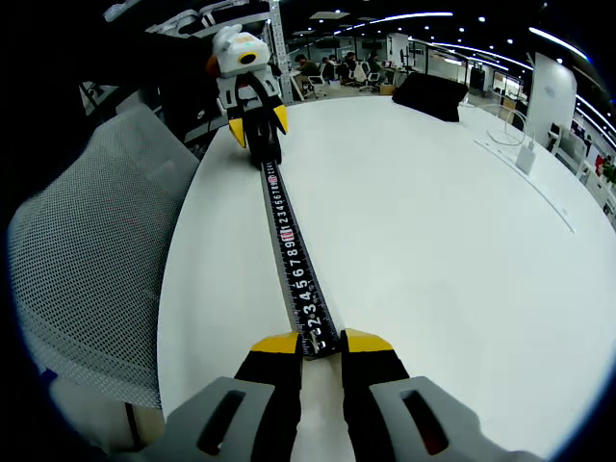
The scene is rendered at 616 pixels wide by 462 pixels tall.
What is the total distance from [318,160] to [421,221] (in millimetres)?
170

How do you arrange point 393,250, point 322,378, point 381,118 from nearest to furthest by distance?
point 322,378
point 393,250
point 381,118

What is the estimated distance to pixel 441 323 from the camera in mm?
117

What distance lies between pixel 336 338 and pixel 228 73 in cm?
35.6

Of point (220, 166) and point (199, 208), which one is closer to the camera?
point (199, 208)

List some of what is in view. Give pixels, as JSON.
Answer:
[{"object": "grey mesh chair", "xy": [91, 242]}]

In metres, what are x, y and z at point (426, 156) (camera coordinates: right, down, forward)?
(0.173, -0.125, 0.267)

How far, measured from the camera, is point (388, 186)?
8.80 inches

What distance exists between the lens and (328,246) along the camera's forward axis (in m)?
0.176

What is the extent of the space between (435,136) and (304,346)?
424 millimetres

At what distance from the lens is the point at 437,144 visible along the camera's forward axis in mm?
295

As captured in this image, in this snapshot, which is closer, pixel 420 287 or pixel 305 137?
pixel 420 287

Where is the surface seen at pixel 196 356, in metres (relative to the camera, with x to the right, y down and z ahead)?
(-0.093, 0.093, 0.120)

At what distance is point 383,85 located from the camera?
131.14 inches

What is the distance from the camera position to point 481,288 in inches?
4.95

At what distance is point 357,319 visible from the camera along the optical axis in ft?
0.431

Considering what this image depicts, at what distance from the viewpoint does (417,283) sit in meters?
0.142

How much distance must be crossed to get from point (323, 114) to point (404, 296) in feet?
1.583
